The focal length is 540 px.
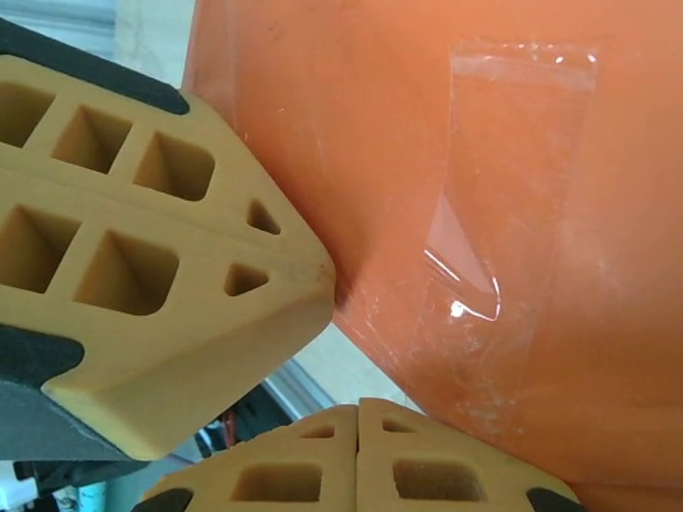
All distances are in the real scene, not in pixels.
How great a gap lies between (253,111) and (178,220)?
3.0cm

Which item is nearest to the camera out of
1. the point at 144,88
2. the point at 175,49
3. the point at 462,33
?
the point at 462,33

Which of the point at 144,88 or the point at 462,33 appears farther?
the point at 144,88

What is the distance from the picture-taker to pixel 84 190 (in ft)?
0.234

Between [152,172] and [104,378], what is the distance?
0.109 ft

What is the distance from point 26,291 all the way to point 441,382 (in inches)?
2.08

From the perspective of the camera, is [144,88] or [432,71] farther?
[144,88]

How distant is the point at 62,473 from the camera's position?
1.127 ft

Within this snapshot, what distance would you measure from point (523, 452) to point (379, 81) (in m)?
0.051

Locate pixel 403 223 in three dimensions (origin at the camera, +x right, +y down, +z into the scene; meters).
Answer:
(0.009, -0.005, 0.074)

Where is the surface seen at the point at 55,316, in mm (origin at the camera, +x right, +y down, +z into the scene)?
(-33, 7, 63)

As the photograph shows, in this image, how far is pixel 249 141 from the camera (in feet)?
0.317

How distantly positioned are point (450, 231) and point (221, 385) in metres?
0.040

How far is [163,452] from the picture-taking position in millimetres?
82

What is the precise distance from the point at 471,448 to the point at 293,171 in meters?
0.051

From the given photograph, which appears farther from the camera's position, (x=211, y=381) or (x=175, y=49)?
(x=175, y=49)

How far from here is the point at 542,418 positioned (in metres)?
0.061

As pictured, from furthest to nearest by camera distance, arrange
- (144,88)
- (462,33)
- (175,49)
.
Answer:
(175,49)
(144,88)
(462,33)

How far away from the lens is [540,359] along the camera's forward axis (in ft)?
0.199

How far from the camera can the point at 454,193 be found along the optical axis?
0.066 m

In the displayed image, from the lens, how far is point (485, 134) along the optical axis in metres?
0.060

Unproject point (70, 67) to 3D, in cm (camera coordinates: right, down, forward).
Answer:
(-4.1, -2.9, 8.1)

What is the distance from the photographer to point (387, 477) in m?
0.068
